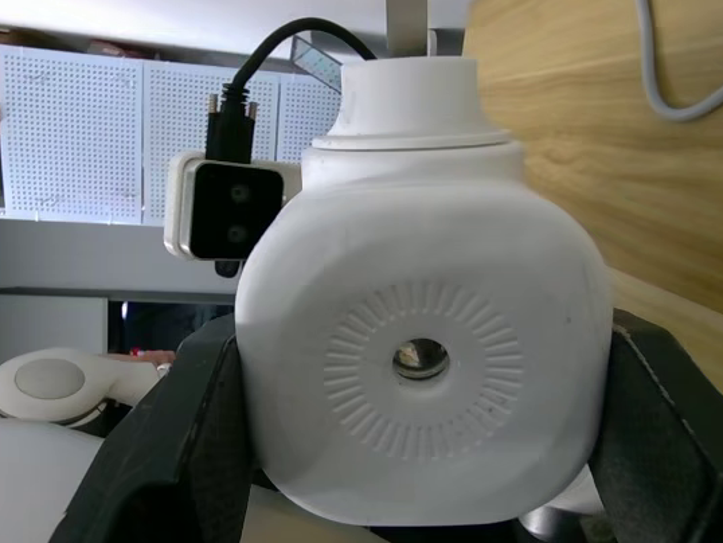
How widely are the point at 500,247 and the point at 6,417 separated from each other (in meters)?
0.331

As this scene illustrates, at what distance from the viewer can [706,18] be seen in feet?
0.943

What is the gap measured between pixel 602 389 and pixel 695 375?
0.049 ft

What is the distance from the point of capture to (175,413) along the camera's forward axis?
2.56 inches

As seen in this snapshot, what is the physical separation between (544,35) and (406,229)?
18.49 inches

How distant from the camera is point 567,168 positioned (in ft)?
1.370

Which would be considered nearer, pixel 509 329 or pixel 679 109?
pixel 509 329

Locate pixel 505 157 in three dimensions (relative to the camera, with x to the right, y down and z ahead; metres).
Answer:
(0.021, -0.017, 0.077)

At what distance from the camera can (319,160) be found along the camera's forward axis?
0.265 feet

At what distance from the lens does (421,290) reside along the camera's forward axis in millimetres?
74

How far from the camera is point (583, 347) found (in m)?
0.076

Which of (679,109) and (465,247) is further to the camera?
(679,109)

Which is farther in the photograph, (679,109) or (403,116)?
(679,109)

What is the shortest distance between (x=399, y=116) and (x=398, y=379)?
0.131 feet

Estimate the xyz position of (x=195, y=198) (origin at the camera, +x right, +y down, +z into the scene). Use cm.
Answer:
(-6.8, -3.0, 21.3)

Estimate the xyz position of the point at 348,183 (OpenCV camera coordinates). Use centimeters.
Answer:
(-0.2, -1.3, 7.7)

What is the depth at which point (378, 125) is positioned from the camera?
7.6 centimetres

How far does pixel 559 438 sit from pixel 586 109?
376 millimetres

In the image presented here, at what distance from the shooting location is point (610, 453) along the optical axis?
8.0cm

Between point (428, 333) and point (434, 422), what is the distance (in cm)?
1.5

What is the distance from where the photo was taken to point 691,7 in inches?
11.74
